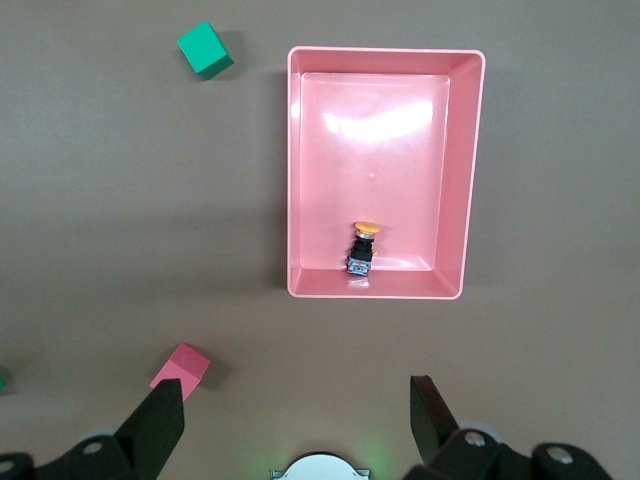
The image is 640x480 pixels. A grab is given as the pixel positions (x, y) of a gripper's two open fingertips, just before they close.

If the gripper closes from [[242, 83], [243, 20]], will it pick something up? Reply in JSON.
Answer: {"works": false, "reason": "slips"}

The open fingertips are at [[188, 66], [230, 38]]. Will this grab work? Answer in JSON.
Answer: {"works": true}

